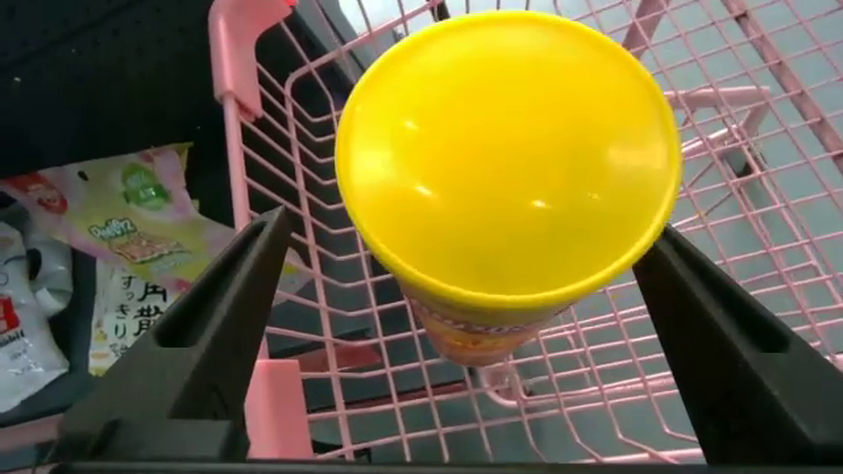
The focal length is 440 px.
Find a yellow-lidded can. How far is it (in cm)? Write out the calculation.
Position in the image: (510, 156)
Endpoints: (372, 253), (646, 69)
Size in the image = √((646 − 372)² + (253 − 69)²) = 330 px
Physical size ≈ 6.9 cm
Distance = focal length × physical size / size in the image = 440 × 6.9 / 330 = 9.2 cm
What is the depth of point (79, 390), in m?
0.499
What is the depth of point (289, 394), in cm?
19.3
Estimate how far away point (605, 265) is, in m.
0.083
